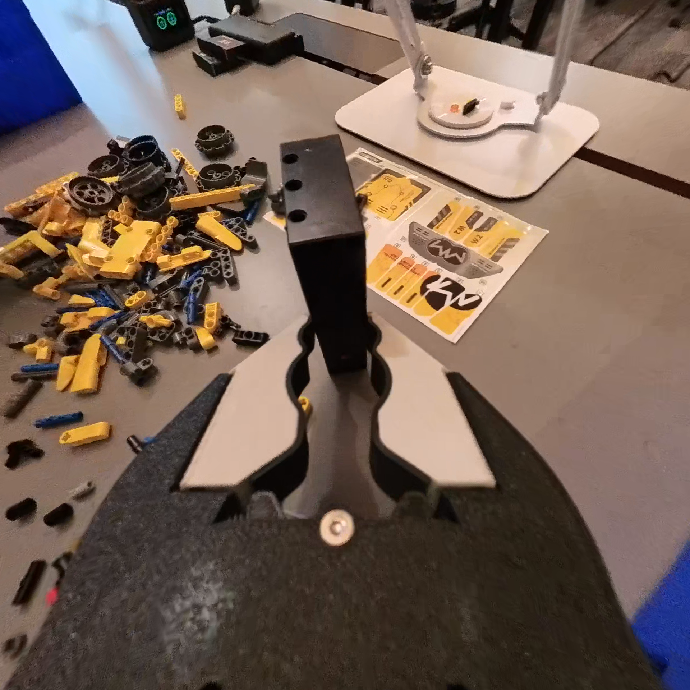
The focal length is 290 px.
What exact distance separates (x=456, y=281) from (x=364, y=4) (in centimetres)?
208.2

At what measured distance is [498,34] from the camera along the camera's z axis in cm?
143.2

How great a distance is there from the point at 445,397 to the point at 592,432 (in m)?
0.126

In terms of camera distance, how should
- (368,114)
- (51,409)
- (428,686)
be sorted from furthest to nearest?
(368,114)
(51,409)
(428,686)

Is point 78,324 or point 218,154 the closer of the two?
point 78,324

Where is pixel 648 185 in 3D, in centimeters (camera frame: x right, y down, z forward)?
(25.0, -13.1, 23.8)

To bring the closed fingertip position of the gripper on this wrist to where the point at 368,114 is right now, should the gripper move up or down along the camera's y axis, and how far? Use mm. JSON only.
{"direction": "up", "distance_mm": 235}

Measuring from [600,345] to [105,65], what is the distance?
2.335 ft

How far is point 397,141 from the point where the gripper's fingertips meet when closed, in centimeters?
23.4

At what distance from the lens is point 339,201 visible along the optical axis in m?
0.095

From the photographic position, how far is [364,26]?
0.438 metres

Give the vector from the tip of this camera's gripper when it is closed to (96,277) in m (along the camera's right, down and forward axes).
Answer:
(-0.193, -0.038, 0.072)

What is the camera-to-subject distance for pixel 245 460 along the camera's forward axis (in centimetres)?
6.8

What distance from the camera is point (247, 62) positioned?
1.327 feet

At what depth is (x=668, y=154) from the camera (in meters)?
0.255

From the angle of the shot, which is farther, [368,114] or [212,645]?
[368,114]

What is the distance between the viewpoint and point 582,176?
249 millimetres

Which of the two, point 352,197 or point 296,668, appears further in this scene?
point 352,197

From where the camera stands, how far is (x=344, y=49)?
1.328ft

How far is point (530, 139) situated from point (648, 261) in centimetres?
15.5

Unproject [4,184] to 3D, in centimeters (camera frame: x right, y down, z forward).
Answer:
(-35.2, -16.6, 29.9)

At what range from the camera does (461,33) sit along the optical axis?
75.26 inches

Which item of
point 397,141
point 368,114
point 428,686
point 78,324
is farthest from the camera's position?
point 368,114

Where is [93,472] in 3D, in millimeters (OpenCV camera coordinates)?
(-139, 70, 160)

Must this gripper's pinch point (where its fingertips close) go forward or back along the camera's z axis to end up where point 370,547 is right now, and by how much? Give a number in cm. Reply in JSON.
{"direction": "back", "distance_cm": 10.3}

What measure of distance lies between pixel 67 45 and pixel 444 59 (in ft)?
2.032

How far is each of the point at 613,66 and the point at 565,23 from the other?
2.605 metres
